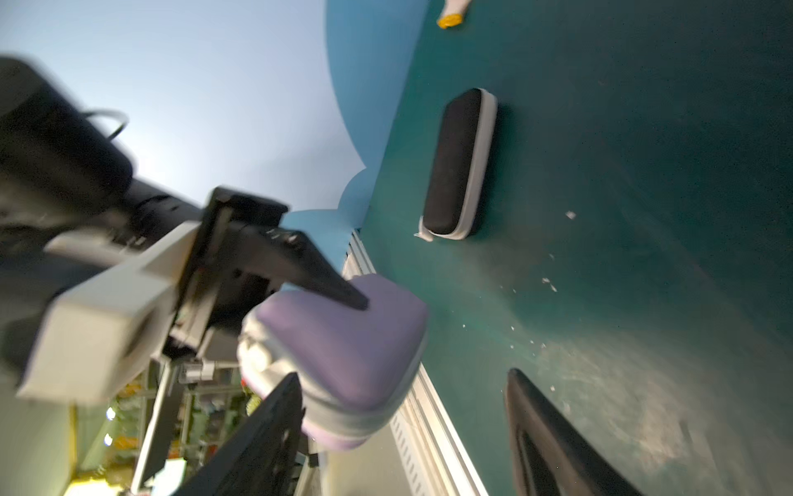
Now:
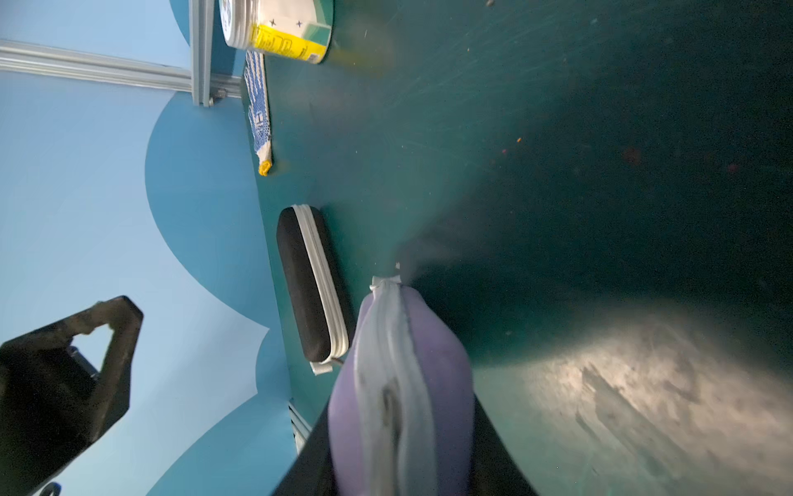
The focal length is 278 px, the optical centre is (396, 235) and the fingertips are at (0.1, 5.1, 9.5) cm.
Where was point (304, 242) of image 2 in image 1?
[476, 132]
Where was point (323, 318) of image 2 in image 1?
[460, 206]
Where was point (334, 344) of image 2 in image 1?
[458, 230]
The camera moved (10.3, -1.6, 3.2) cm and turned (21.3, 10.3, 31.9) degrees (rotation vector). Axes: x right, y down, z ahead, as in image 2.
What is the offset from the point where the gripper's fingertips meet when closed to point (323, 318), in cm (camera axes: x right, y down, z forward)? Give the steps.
Same point in image 1: (460, 206)
Lens distortion: small
Corrected for the turn = (460, 206) rotated by (-21.3, -10.3, -31.9) degrees = (415, 290)
Disparity in x = 415 - 323 = 92 px
Pixels from centre = 415 - 396 = 19 px
Depth = (focal length * move right - pixels from centre * move ahead) / disparity = (278 * 10.3 - 19 * 3.2) / 92 = (2863.4 - 60.8) / 92 = 2802.6 / 92 = 30.5 cm
Right of the camera: about -8.0 cm
Down from the camera: about 8.5 cm
Offset = (right, down, depth) - fingertips = (-8.0, 8.5, 30.5) - (0.1, 5.1, 9.5) = (-8.1, 3.4, 21.0) cm
Between the fingers? no
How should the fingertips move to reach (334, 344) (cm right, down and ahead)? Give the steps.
Same point in image 1: (458, 230)
Lens distortion: small
Corrected for the turn = (458, 230) rotated by (-21.3, -10.3, -31.9) degrees = (427, 311)
Disparity in x = 427 - 334 = 93 px
Pixels from centre = 427 - 396 = 31 px
Depth = (focal length * move right - pixels from centre * move ahead) / disparity = (278 * 10.3 - 31 * 3.2) / 93 = (2863.4 - 99.2) / 93 = 2764.2 / 93 = 29.7 cm
Right of the camera: about -6.6 cm
Down from the camera: about 10.8 cm
Offset = (right, down, depth) - fingertips = (-6.6, 10.8, 29.7) - (0.1, 5.1, 9.5) = (-6.7, 5.7, 20.2) cm
Between the fingers? no
